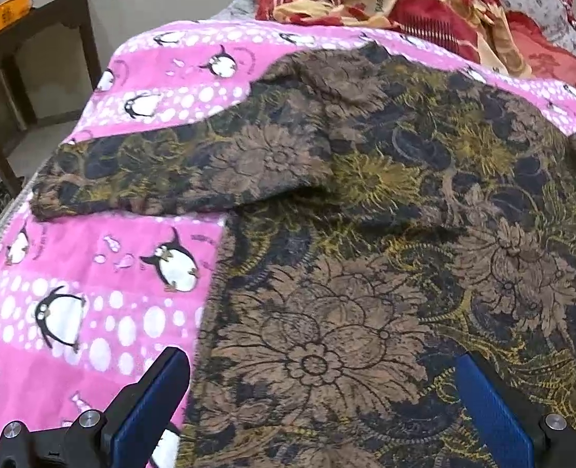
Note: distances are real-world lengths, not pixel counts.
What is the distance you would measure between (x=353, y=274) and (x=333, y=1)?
0.645 meters

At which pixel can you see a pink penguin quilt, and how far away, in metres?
(67, 321), 0.200 metres

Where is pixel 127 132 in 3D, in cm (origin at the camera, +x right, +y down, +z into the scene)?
(-19.2, -12.3, 33.4)

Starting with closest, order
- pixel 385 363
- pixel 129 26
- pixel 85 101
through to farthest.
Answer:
pixel 385 363 → pixel 129 26 → pixel 85 101

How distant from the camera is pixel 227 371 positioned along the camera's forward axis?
0.187m

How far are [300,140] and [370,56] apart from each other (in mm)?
191

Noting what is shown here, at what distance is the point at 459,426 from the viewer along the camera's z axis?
15.0 cm

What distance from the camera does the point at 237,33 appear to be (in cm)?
37.7

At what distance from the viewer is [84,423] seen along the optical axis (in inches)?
2.46

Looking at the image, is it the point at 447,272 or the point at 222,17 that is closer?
the point at 447,272

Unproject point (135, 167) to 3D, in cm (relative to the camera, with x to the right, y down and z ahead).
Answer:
(-15.3, -6.9, 29.0)

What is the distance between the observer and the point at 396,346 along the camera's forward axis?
0.630 feet

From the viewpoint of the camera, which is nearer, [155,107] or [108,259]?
[108,259]

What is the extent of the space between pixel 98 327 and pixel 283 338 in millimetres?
141

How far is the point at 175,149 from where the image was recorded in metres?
0.310

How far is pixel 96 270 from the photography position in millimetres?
232

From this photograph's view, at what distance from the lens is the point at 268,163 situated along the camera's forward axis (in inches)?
10.64

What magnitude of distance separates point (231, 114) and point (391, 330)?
10.24 inches
